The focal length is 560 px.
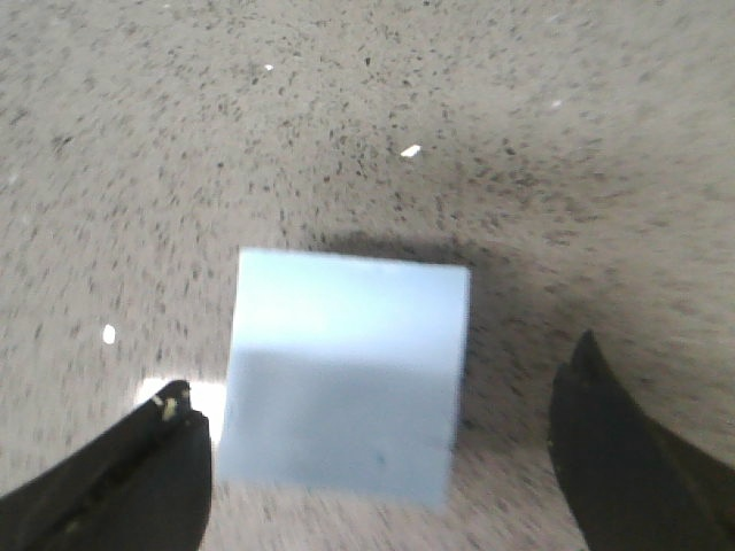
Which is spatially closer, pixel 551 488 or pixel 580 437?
pixel 580 437

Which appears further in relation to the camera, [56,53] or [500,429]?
[56,53]

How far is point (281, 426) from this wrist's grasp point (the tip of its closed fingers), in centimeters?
3.3

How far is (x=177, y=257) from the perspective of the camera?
8.08 inches

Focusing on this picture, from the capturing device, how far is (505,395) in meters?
0.194

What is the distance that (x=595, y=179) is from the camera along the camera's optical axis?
0.199 m

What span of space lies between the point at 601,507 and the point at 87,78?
0.215 m

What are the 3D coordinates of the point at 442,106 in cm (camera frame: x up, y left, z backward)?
(5.6, -2.8, -20.4)

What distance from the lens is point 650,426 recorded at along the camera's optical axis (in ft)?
0.291

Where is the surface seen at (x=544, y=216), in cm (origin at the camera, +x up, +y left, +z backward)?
(1.6, -6.3, -19.9)

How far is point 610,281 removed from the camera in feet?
0.641

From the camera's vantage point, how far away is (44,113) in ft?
0.699

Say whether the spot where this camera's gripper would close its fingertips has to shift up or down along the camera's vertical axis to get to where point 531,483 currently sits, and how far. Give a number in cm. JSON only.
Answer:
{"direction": "down", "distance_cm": 4.3}

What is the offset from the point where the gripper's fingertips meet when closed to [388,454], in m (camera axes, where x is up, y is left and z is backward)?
(-0.014, -0.003, -0.021)

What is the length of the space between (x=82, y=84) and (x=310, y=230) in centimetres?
10.2

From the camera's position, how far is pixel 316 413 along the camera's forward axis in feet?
0.455

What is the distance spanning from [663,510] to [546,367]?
0.122 metres

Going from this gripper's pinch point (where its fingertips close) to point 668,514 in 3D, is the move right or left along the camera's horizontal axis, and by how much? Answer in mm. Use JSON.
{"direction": "right", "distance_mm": 36}

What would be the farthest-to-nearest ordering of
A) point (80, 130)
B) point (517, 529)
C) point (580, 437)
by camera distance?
point (80, 130) > point (517, 529) > point (580, 437)

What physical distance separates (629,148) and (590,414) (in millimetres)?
133

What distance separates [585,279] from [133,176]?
0.543ft

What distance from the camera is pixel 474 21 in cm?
20.5

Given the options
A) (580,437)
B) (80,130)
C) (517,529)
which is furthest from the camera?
(80,130)

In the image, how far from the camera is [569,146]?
200mm

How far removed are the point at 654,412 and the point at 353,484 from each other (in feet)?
0.372

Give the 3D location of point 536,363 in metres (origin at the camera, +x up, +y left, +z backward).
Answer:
(-0.035, -0.059, -0.195)
